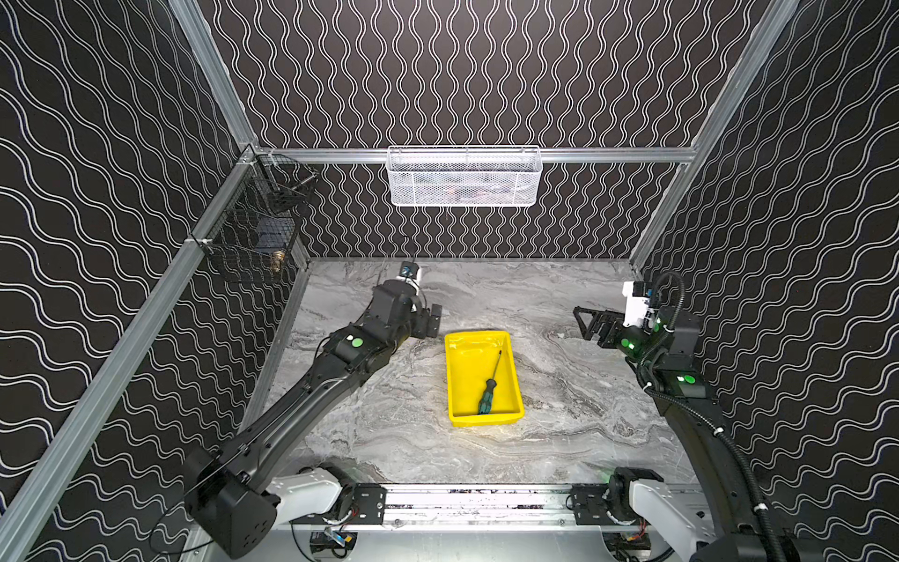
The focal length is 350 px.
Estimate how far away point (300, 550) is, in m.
0.708
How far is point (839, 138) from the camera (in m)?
0.597
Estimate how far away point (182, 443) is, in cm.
71.3
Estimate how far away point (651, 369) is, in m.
0.588
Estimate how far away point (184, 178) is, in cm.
71.6
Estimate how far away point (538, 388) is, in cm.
93.3
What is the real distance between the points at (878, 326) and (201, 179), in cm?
126.1
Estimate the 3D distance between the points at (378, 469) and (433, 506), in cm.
15.1
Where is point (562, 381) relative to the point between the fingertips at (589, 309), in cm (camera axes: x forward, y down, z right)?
17.1, 20.1, -0.5
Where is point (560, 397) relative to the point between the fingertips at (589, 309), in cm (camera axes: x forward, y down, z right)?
14.2, 23.5, -1.9
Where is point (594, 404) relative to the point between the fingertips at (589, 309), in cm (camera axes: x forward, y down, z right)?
13.0, 25.0, 6.5
